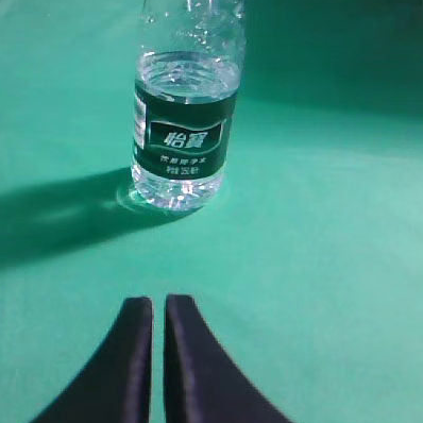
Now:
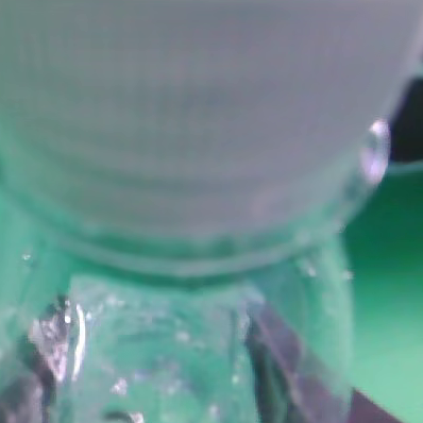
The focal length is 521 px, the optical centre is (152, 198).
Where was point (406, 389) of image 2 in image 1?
out of view
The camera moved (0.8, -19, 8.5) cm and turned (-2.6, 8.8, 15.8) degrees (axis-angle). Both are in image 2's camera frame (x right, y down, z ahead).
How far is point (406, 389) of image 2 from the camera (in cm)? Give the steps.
Match in image 1: out of view, so can't triangulate
Depth ≈ 31.8 cm
